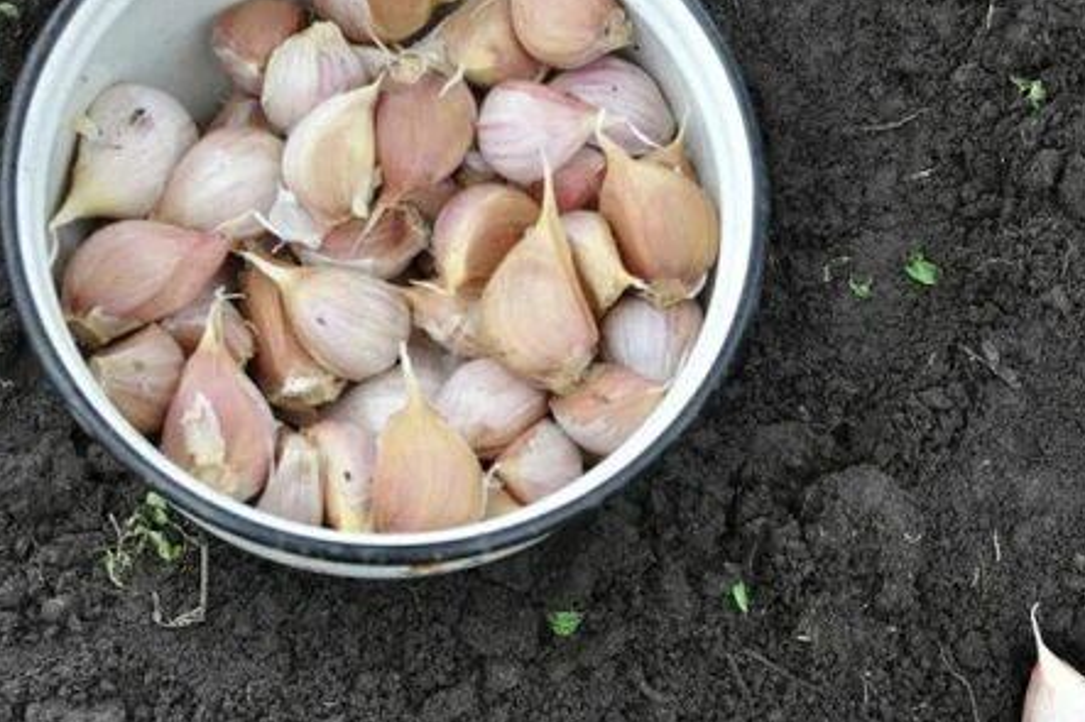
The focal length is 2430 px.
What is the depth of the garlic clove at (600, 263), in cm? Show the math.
Opposite edges: (565, 212), (613, 308)
True span ≈ 3.0 cm
Span in the image = √((613 - 565)² + (308 - 212)²) = 107 px
Distance from the camera = focal length · true span / span in the image = 2430 · 3.0 / 107 = 68.1 cm
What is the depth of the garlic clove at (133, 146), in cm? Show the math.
Opposite edges: (124, 82), (124, 219)
True span ≈ 3.8 cm
Span in the image = 219 - 82 = 137 px
Distance from the camera = focal length · true span / span in the image = 2430 · 3.8 / 137 = 67.4 cm
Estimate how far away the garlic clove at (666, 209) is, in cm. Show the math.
Opposite edges: (603, 136), (680, 299)
True span ≈ 5.0 cm
Span in the image = √((680 - 603)² + (299 - 136)²) = 180 px
Distance from the camera = focal length · true span / span in the image = 2430 · 5.0 / 180 = 67.5 cm
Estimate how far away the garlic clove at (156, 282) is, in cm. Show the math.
Opposite edges: (65, 315), (230, 243)
True span ≈ 4.9 cm
Span in the image = √((230 - 65)² + (315 - 243)²) = 180 px
Distance from the camera = focal length · true span / span in the image = 2430 · 4.9 / 180 = 66.2 cm
